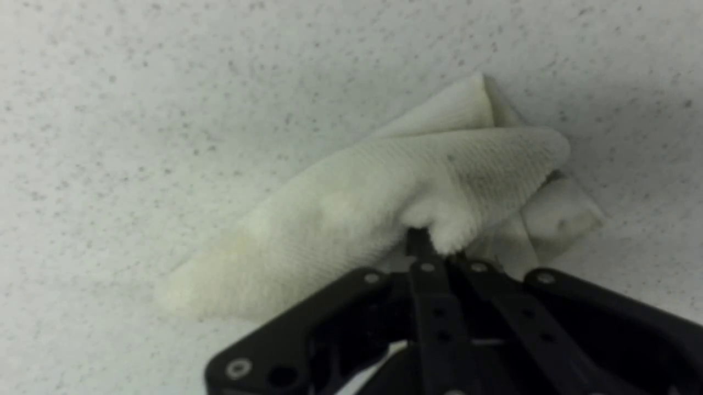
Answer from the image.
- Pick the nearer of the surface at x=148, y=328 and the surface at x=431, y=339. Reply in plain English.
- Of the two, the surface at x=148, y=328 and the surface at x=431, y=339, the one nearest the camera is the surface at x=431, y=339.
- What's the distance from my viewpoint to the surface at x=156, y=62? Reply in plain English.
- The surface at x=156, y=62 has a depth from the camera of 14.5 cm.
- Let me know the depth of the surface at x=224, y=264. Reply in plain English.
- The surface at x=224, y=264 lies at roughly 16.6 cm from the camera.
- What distance is the surface at x=194, y=169 from the camera at? Reply in plain English.
- The surface at x=194, y=169 is at a depth of 16.6 cm.
- Now find how far the surface at x=148, y=328 is from the surface at x=194, y=169. Reply in plain English.
- A string stretched from the surface at x=194, y=169 to the surface at x=148, y=328 would measure 9.8 cm.
- Tell me the distance from the viewpoint to the surface at x=595, y=75. Reply in plain English.
- The surface at x=595, y=75 sits 15.7 cm from the camera.
